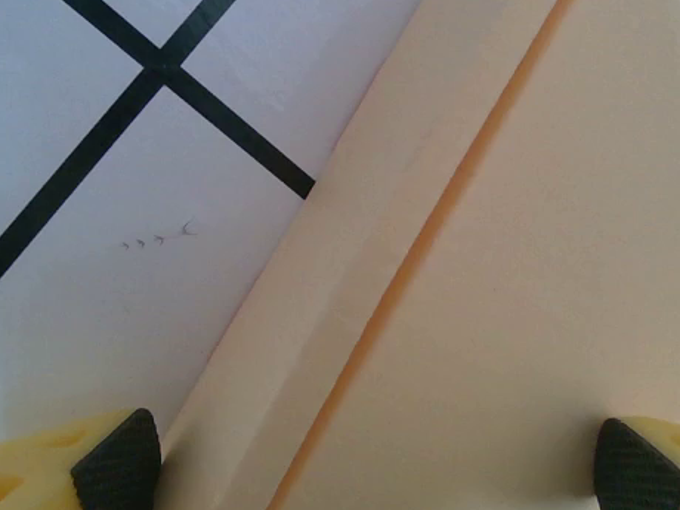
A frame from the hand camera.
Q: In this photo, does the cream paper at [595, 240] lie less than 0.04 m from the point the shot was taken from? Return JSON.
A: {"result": false}
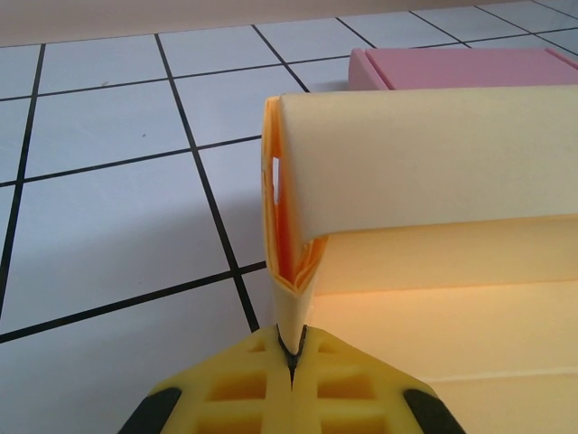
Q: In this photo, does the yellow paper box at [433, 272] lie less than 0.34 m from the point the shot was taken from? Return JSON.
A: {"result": true}
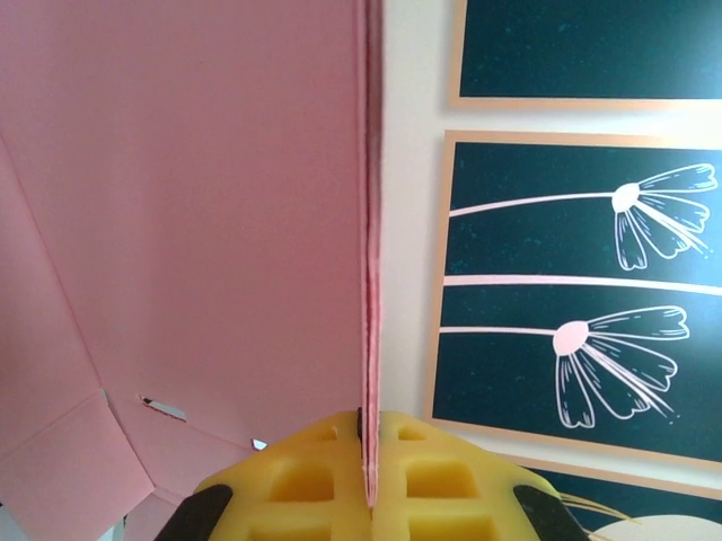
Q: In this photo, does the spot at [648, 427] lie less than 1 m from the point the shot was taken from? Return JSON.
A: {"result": true}
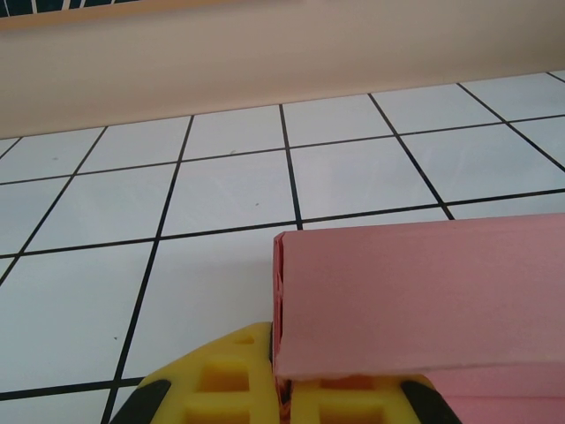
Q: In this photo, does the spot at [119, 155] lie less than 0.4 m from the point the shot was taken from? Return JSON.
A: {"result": true}
